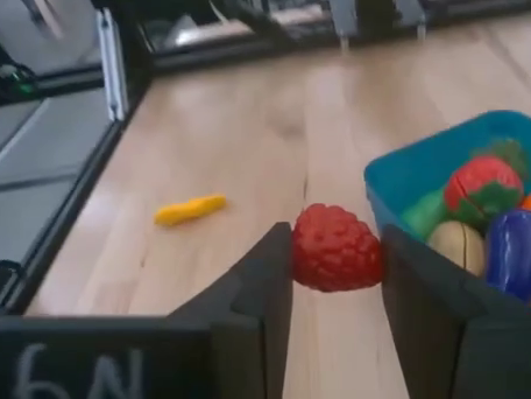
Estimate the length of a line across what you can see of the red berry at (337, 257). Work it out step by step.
True size ~ 2.4 cm
Edge pixels: (337, 205), (337, 291)
Apparent size = 291 - 205 = 86 px
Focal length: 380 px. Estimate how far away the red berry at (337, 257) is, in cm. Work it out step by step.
Distance from the camera = focal length * true size / apparent size = 380 * 2.4 / 86 = 10.6 cm
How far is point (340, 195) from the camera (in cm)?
34.2
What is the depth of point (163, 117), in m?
0.512
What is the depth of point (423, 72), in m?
0.472
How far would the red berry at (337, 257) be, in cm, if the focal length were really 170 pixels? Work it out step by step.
Distance from the camera = focal length * true size / apparent size = 170 * 2.4 / 86 = 4.7 cm
